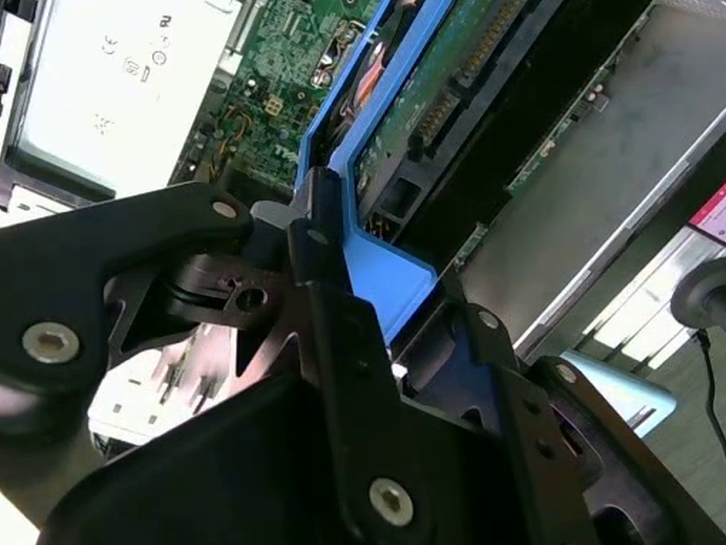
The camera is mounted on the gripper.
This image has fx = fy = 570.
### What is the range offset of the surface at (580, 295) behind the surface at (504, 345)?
21.8 cm

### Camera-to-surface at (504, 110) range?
12.1 cm

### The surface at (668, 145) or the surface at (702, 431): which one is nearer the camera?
the surface at (668, 145)

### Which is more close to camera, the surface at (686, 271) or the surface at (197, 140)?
the surface at (197, 140)

